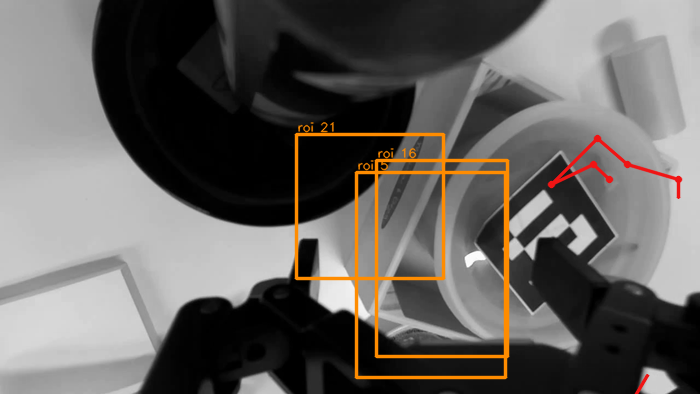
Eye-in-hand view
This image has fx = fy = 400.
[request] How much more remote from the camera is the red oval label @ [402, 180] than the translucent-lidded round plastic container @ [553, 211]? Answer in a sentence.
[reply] The depth offset of the red oval label @ [402, 180] relative to the translucent-lidded round plastic container @ [553, 211] is 3.0 cm.
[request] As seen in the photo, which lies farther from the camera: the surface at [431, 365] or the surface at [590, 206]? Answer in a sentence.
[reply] Given the surface at [431, 365] and the surface at [590, 206], the farther one from the lens is the surface at [590, 206].
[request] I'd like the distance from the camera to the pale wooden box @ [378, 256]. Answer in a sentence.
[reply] The z-distance from the camera to the pale wooden box @ [378, 256] is 21.2 cm.
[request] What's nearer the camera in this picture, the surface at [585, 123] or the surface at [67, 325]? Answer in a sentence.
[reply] Of the surface at [67, 325] and the surface at [585, 123], the one nearer the lens is the surface at [585, 123].
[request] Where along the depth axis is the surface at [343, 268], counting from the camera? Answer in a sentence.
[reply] The surface at [343, 268] appears at a camera distance of 25.7 cm.
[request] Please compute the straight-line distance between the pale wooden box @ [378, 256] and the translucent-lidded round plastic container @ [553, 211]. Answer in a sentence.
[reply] A straight line from the pale wooden box @ [378, 256] to the translucent-lidded round plastic container @ [553, 211] would be 8.7 cm long.
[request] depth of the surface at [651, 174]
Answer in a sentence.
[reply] The distance between the lens and the surface at [651, 174] is 19.4 cm.
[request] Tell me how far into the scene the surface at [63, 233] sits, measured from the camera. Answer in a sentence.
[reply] The range from the camera to the surface at [63, 233] is 21.6 cm.
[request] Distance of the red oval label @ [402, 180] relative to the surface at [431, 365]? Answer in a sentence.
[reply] The surface at [431, 365] and the red oval label @ [402, 180] sit about 14.5 cm from each other.
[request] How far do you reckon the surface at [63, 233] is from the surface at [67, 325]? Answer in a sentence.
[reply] Between the surface at [63, 233] and the surface at [67, 325], the distance is 4.9 cm.
